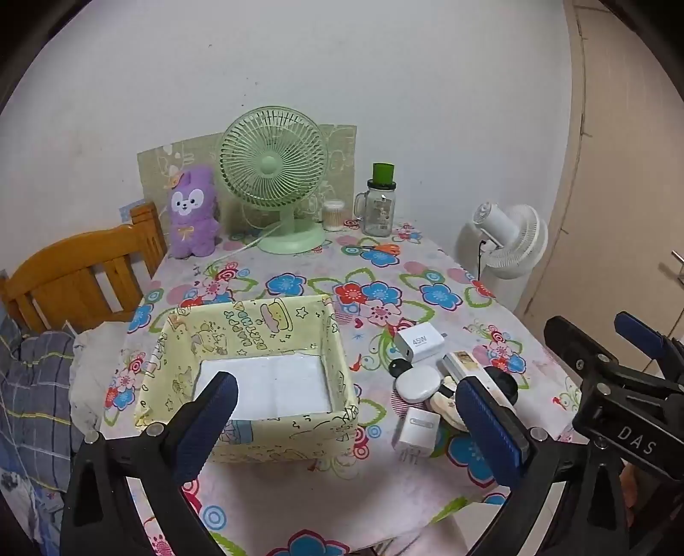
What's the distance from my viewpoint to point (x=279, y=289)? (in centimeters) 46.7 centimeters.
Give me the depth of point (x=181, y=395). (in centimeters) 23.7 centimeters.
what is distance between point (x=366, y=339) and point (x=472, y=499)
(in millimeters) 260 millimeters.
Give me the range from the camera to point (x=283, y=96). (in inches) 19.4 inches.
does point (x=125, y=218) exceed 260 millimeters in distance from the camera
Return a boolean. True
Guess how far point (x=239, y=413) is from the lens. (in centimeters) 26.3 centimeters.
